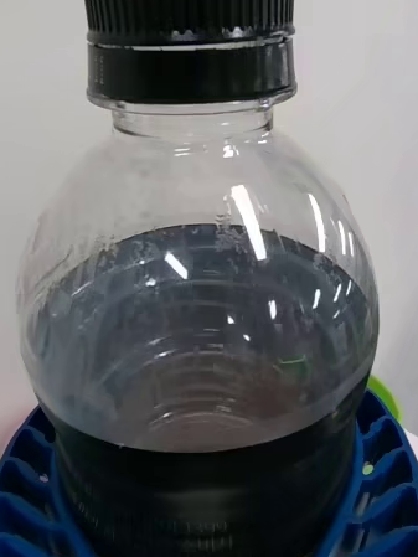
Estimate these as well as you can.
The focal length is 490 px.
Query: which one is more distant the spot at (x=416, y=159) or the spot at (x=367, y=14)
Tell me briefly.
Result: It would be the spot at (x=416, y=159).
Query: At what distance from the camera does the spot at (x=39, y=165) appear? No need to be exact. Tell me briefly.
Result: Depth: 28 cm.
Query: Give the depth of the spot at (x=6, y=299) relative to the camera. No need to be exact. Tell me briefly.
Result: It's 31 cm away.
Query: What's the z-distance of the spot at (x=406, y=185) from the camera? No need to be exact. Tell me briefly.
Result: Approximately 64 cm.
